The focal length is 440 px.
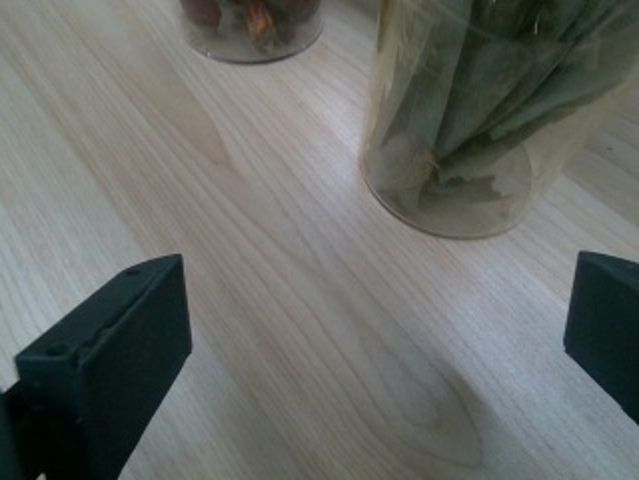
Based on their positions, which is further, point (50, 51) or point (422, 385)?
point (50, 51)

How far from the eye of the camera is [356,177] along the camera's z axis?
0.497ft

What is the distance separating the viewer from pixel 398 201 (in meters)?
0.14

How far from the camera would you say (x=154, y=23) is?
0.614 ft

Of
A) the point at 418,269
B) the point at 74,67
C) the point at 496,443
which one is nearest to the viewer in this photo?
the point at 496,443

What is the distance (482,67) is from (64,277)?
0.417 feet

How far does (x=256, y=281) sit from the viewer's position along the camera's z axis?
13.2 cm

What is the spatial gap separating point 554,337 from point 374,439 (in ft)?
0.20

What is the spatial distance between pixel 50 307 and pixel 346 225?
0.09 m

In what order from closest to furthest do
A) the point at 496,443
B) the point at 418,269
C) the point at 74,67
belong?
the point at 496,443
the point at 418,269
the point at 74,67

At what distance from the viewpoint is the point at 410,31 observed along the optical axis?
0.10 metres

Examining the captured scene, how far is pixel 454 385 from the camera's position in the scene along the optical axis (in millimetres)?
119

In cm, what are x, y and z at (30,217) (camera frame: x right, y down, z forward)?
(-9.2, -0.7, 14.1)

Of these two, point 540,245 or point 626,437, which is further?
point 540,245

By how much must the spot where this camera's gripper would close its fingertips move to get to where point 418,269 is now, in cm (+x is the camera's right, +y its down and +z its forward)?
(1.8, 0.3, 2.4)

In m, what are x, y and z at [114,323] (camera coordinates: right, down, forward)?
(-0.031, 0.013, 0.067)

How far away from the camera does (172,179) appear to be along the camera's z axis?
0.15 meters

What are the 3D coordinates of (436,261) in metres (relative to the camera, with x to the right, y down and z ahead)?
(0.037, 0.007, 0.137)

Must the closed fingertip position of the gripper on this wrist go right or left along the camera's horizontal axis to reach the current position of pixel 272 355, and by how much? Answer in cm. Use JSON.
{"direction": "left", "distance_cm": 2.6}

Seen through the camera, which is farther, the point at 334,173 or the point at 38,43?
the point at 38,43

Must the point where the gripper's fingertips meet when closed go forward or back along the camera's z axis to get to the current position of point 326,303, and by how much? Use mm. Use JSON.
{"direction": "forward", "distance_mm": 18}

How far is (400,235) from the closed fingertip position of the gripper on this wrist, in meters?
0.03

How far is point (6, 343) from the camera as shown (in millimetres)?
122

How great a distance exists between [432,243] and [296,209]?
4.6 centimetres

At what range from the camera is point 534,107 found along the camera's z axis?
9.5cm

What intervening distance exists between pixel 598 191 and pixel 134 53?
0.19 metres

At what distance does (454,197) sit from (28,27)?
0.612 feet
